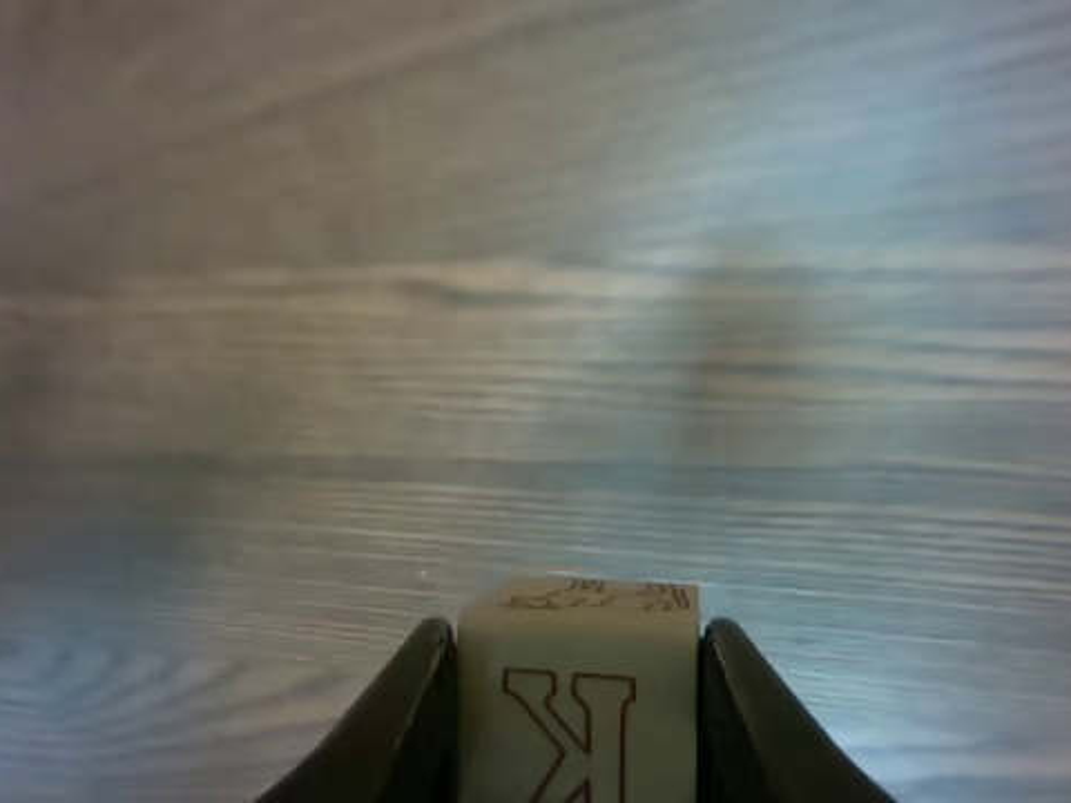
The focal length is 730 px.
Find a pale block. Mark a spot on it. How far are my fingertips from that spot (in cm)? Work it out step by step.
Where the fingertips would meet: at (573, 664), depth ≈ 9.5 cm
Pale block: at (574, 645), depth ≈ 8.5 cm
Ahead = object depth − fingertip depth = 8.5 − 9.5 = -1.0 cm
Right of the fingertips ≈ 0.0 cm
Down from the fingertips ≈ -0.6 cm
Total distance = √(ahead² + right² + down²) = √((-1.0)² + 0.0² + (-0.6)²) = 1.2 cm
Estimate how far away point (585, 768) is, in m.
0.08
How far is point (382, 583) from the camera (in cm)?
28.5
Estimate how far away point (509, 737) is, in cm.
8.5
